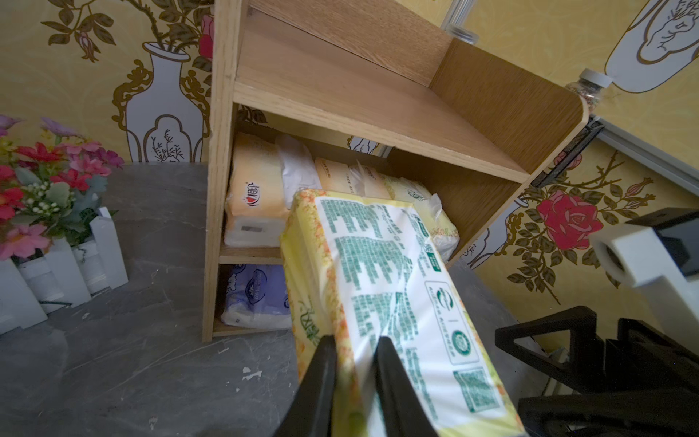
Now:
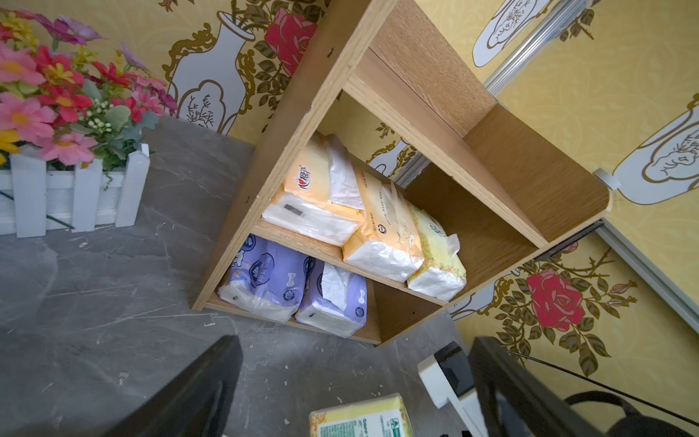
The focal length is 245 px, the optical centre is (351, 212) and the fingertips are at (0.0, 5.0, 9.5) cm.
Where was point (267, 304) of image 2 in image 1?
[269, 318]
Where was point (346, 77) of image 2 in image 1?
[231, 88]
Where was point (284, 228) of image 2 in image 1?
[253, 247]
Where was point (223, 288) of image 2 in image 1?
[224, 315]
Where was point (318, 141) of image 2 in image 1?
[268, 147]
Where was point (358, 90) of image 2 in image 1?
[251, 96]
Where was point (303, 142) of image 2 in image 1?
[222, 166]
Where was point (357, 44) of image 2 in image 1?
[224, 51]
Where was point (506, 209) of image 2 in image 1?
[469, 158]
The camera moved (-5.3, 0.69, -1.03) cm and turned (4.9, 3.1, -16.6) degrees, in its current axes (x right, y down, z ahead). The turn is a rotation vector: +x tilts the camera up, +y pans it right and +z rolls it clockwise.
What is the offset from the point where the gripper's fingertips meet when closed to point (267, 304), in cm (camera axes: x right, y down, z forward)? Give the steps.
Same point in image 1: (269, 318)
Lens distortion: small
Without the rotation = (269, 318) rotated by (-4.9, -3.1, 16.6) degrees = (219, 314)
Shift in x = 219 − 267 = -48 px
Pixels from centre = 219 − 351 = -132 px
Depth = (focal length × move right − pixels from centre × move ahead) / shift = (245 × (-5.3) − (-132) × (-1.03)) / (-48) = (-1298.5 − 135.96) / (-48) = -1434.46 / (-48) = 29.9 cm
Right of the camera ≈ -10.3 cm
Down from the camera ≈ 10.6 cm
From the fingertips = (right, down, depth) − fingertips = (-10.3, 10.6, 29.9) − (0.0, 5.0, 9.5) = (-10.3, 5.6, 20.4) cm
Would the fingertips close on that exact spot? no
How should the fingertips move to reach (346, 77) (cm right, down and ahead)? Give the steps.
Same point in image 1: (231, 88)
Lens distortion: small
Without the rotation = (231, 88) rotated by (-4.9, -3.1, 16.6) degrees = (257, 81)
Shift in x = 257 − 346 = -89 px
Pixels from centre = 257 − 351 = -94 px
Depth = (focal length × move right − pixels from centre × move ahead) / shift = (245 × (-5.3) − (-94) × (-1.03)) / (-89) = (-1298.5 − 96.82) / (-89) = -1395.32 / (-89) = 15.7 cm
Right of the camera ≈ -0.3 cm
Down from the camera ≈ -8.1 cm
From the fingertips = (right, down, depth) − fingertips = (-0.3, -8.1, 15.7) − (0.0, 5.0, 9.5) = (-0.3, -13.1, 6.2) cm
Would the fingertips close on that exact spot? no
